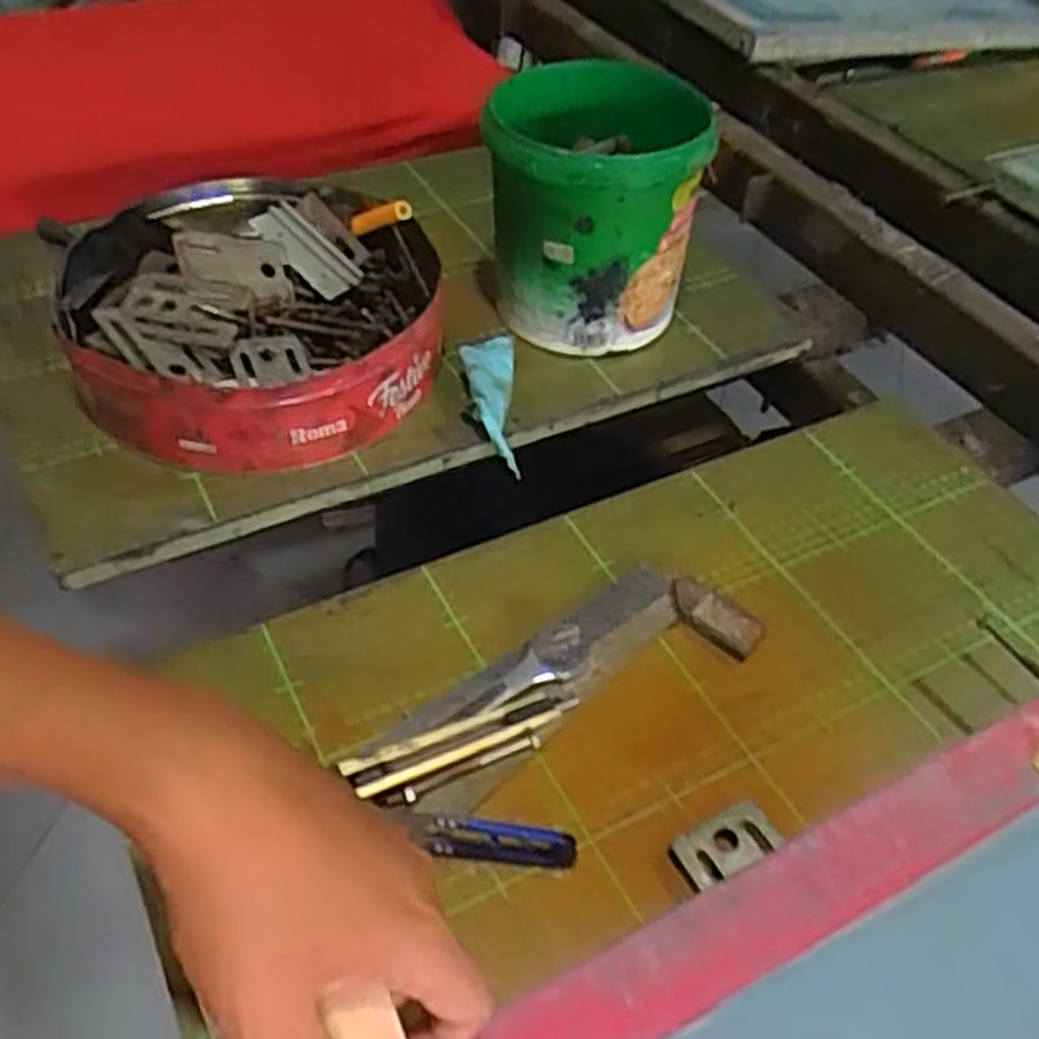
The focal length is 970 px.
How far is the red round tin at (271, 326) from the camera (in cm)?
70.4
